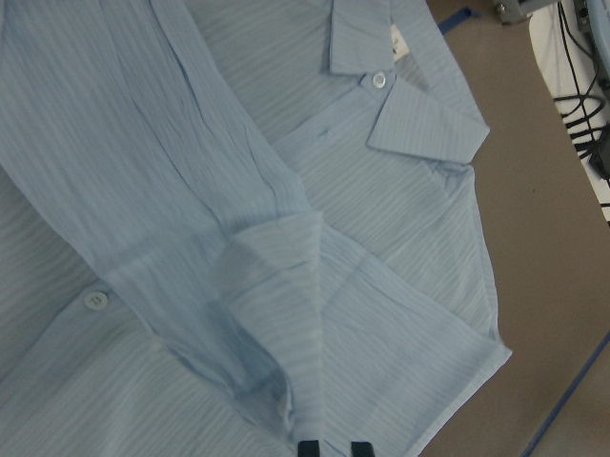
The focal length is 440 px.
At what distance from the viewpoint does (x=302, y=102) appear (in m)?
0.33

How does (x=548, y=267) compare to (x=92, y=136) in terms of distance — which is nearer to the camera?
(x=92, y=136)

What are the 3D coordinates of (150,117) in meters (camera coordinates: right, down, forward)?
(-0.095, -0.069, 0.270)

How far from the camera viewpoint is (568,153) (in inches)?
18.87

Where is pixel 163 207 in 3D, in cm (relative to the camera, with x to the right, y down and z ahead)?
(-8.7, -1.5, 27.3)

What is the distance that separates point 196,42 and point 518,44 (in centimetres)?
32.2

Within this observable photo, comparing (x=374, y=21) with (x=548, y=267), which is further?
(x=548, y=267)

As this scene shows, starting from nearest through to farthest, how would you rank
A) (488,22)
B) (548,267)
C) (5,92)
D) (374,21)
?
1. (5,92)
2. (374,21)
3. (488,22)
4. (548,267)

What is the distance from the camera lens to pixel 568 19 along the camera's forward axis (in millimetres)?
466

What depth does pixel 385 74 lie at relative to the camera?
14.30 inches

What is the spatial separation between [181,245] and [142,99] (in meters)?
0.09

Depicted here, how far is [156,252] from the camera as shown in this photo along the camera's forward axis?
270 millimetres

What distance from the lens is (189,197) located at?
280 mm

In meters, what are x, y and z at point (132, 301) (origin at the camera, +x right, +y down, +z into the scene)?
(-0.103, 0.042, 0.266)

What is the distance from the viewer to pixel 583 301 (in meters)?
0.51

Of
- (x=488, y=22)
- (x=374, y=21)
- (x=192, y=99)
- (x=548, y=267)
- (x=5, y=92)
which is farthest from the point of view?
(x=548, y=267)

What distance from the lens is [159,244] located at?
0.27m

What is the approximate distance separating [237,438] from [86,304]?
0.468 ft

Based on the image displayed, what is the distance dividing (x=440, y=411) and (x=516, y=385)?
114 mm

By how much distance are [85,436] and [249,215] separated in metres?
0.17

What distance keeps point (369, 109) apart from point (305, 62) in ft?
0.21

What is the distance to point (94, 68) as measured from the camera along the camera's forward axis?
256 millimetres

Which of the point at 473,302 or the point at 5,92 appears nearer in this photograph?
the point at 5,92
